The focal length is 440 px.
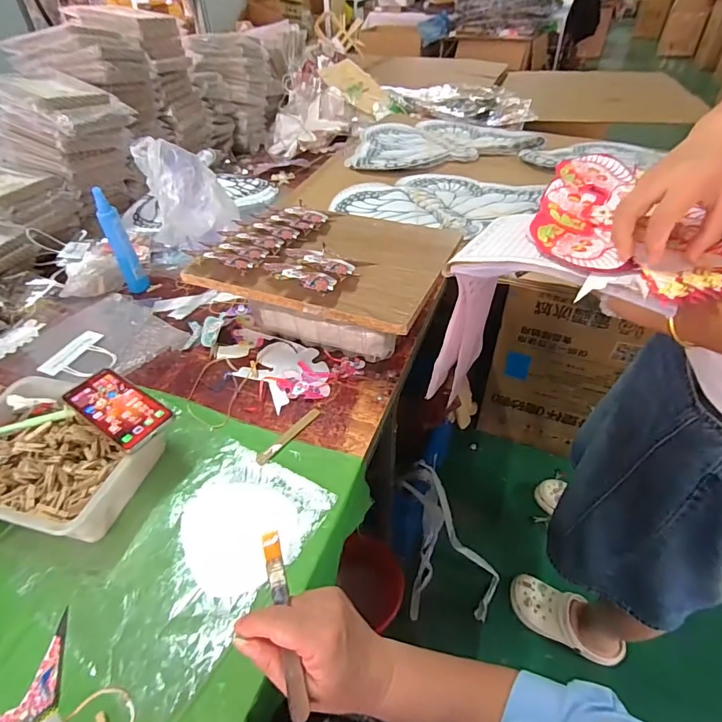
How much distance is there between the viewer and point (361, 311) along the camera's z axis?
64.0 cm

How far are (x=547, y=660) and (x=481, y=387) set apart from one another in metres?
0.696

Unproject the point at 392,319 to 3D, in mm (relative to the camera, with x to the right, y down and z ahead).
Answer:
(45, -58, 626)

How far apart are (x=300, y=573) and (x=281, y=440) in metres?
0.196

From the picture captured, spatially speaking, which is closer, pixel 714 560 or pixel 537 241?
pixel 537 241

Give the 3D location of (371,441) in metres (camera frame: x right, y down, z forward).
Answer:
(0.016, 0.118, 0.649)

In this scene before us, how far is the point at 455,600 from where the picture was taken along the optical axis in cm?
112.5

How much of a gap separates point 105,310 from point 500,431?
1187 millimetres

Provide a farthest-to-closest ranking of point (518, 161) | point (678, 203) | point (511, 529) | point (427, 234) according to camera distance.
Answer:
point (518, 161), point (511, 529), point (427, 234), point (678, 203)

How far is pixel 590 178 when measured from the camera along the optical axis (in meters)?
0.512

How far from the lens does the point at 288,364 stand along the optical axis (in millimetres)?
783

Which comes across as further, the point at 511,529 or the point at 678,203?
the point at 511,529

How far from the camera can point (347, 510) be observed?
0.590 metres

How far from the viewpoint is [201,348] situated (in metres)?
0.824

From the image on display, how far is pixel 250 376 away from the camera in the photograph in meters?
0.760

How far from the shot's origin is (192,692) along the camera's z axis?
437mm

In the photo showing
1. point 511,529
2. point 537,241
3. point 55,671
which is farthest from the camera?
point 511,529

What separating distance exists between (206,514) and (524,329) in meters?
0.929

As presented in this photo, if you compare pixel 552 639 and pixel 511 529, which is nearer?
pixel 552 639

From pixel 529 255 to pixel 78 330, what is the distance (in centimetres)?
86.8

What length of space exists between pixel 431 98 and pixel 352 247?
1.661m

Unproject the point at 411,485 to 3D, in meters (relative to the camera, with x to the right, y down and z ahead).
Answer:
(0.119, 0.296, 1.055)

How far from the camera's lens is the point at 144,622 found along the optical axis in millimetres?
482
